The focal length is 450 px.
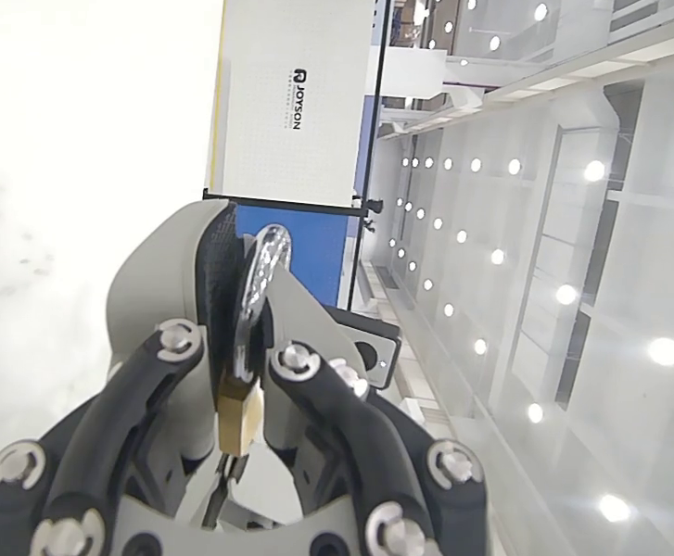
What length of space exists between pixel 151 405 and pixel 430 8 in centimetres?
800.9

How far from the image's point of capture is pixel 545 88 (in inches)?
226.34

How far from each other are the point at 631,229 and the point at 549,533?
3.398 m

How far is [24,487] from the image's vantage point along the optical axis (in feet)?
0.212

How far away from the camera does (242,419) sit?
12.1 centimetres

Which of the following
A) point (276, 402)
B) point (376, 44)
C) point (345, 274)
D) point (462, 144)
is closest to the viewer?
point (276, 402)

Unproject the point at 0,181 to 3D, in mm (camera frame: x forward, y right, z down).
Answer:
(182, -159, -46)

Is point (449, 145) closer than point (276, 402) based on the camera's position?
No

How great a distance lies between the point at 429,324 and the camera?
300.97 inches

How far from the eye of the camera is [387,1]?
8.543 ft

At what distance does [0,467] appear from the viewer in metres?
0.065

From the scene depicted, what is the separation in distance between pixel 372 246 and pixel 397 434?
300.96 inches

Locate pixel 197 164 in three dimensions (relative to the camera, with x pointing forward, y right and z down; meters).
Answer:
(0.554, -0.179, -0.149)

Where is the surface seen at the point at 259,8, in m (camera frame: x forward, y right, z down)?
(2.602, -0.463, -1.674)

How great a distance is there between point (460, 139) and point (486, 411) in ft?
13.417

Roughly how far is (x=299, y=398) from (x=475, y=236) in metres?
7.345

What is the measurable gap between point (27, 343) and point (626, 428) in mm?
5795

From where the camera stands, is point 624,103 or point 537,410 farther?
point 537,410

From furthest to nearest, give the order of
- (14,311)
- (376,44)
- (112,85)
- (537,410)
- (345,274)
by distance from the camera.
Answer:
1. (537,410)
2. (345,274)
3. (376,44)
4. (112,85)
5. (14,311)

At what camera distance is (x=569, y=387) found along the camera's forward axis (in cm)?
577.1

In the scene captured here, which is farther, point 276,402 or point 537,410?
point 537,410

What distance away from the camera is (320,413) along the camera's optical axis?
8.6 cm

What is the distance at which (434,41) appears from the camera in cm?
688.5
